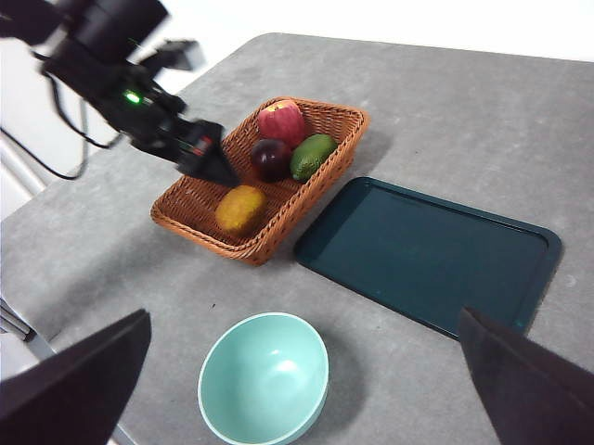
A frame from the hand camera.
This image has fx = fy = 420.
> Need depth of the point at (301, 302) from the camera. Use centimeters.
I'd estimate 47.8 centimeters.
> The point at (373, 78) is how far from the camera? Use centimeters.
Depth: 76.8 centimeters.
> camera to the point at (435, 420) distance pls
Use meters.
0.363 meters, roughly.
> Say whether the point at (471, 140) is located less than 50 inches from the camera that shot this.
Yes.
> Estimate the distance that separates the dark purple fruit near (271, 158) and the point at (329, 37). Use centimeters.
About 48.6 centimeters apart.
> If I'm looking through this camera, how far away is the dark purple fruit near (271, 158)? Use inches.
Close to 22.7 inches.
